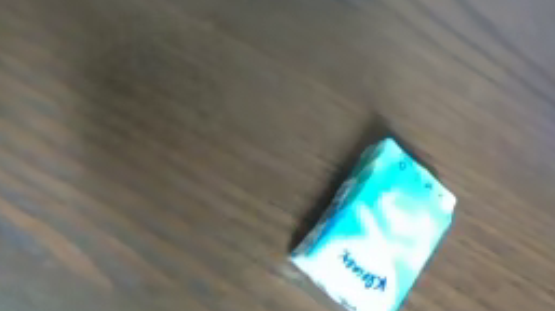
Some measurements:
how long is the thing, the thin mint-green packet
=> about 0.077 metres
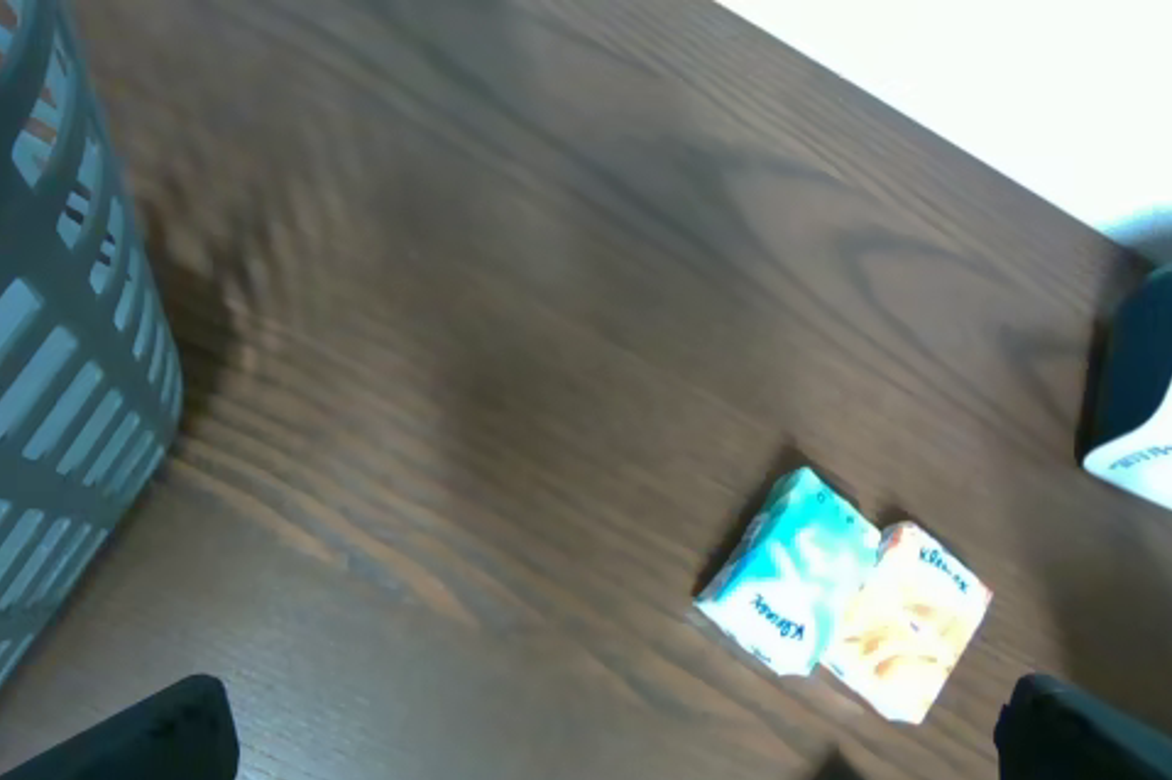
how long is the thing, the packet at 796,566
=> about 0.078 metres
